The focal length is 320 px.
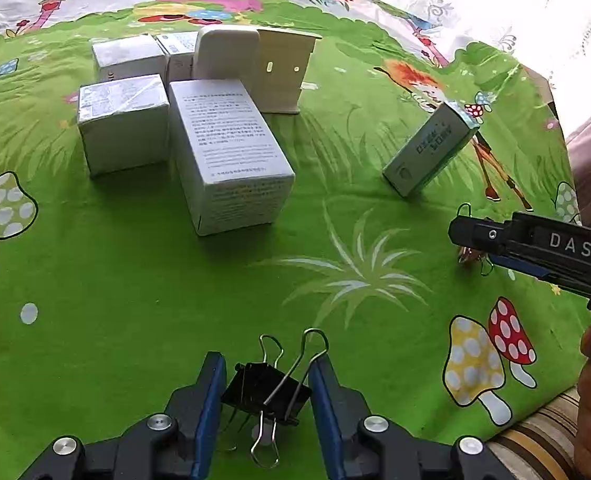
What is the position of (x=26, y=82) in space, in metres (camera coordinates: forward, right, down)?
(0.174, -0.213, -0.140)

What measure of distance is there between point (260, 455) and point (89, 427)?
0.224 feet

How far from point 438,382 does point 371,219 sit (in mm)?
102

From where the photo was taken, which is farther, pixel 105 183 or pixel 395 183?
pixel 395 183

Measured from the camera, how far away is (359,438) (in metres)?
0.070

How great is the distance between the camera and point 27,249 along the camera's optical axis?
0.113m

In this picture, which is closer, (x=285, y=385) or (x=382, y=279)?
(x=285, y=385)

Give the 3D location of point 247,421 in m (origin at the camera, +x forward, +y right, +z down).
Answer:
(0.112, -0.018, 0.071)

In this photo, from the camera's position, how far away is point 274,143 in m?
0.148

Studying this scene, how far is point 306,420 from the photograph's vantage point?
0.119 meters

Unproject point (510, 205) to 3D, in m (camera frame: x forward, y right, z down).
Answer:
(0.288, 0.228, -0.043)

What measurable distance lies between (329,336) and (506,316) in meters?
0.150

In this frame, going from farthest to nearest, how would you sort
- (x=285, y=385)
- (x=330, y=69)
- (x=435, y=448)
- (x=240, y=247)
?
(x=330, y=69), (x=240, y=247), (x=285, y=385), (x=435, y=448)

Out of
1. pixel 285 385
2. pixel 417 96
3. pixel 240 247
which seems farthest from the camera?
pixel 417 96

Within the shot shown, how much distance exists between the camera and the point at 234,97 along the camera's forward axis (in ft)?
0.527

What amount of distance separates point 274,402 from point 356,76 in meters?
0.320

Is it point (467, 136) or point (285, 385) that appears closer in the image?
point (285, 385)

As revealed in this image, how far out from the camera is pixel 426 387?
0.144 m

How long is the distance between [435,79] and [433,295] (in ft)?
1.291

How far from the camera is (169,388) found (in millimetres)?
109

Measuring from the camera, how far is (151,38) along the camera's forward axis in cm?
16.8

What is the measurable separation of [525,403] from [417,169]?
169 millimetres

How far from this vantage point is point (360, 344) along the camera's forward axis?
14.7cm
